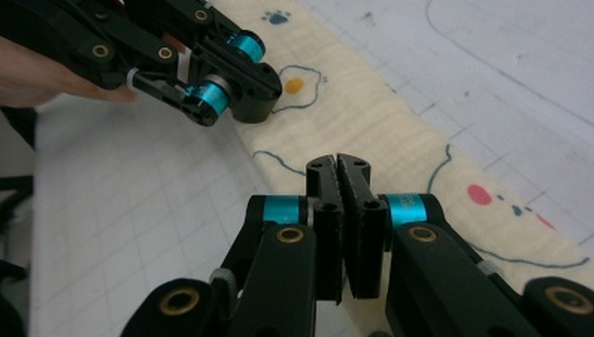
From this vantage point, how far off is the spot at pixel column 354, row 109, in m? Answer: 0.155 meters
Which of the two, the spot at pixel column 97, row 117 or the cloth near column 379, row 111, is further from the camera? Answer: the spot at pixel column 97, row 117
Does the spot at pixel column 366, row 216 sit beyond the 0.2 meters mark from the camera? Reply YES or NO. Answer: NO
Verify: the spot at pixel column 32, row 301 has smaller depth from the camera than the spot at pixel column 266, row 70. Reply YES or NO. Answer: NO
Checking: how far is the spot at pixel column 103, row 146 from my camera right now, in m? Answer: 0.232 meters
